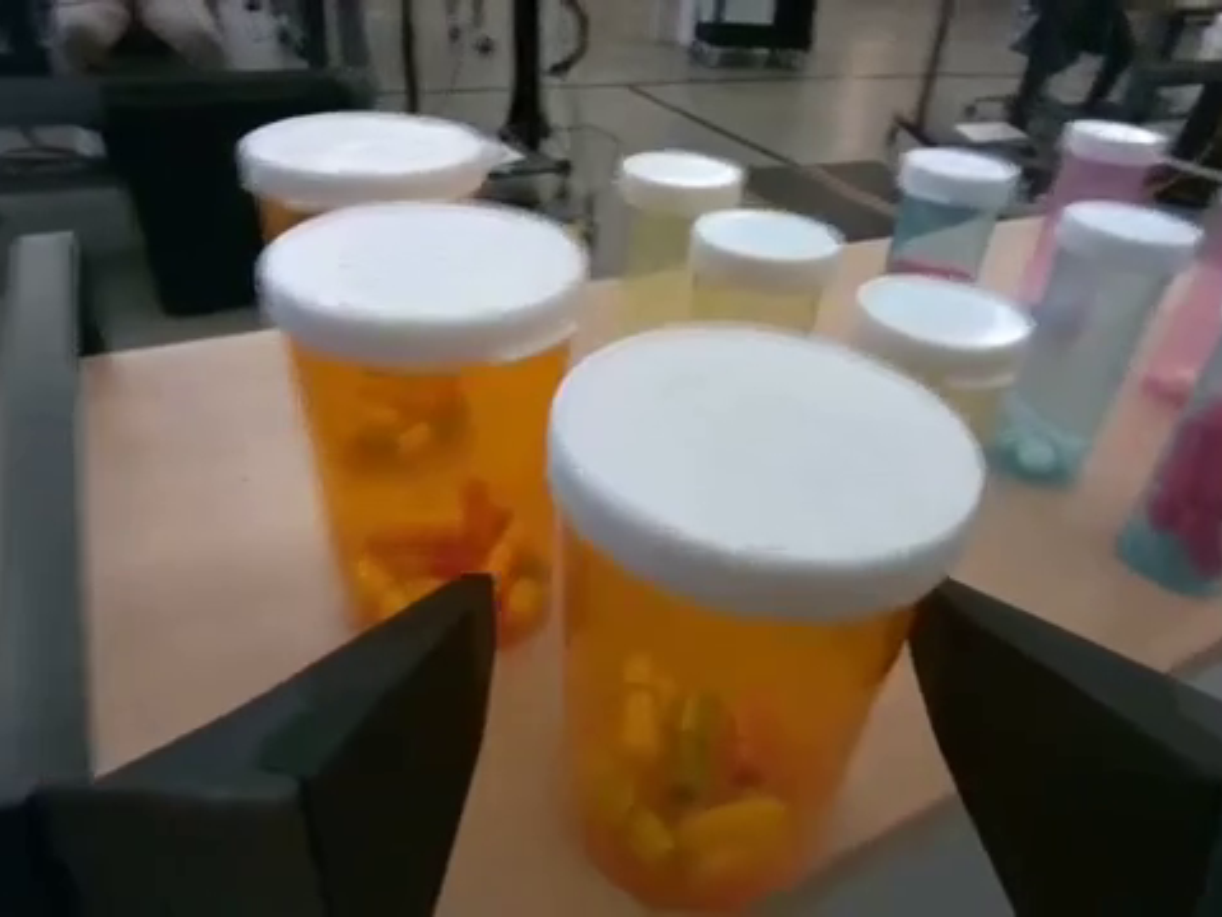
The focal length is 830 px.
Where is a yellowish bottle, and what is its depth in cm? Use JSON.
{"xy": [767, 472], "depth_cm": 8.3}
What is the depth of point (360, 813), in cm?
6.7
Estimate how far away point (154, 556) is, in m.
0.158
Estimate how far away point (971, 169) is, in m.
0.204
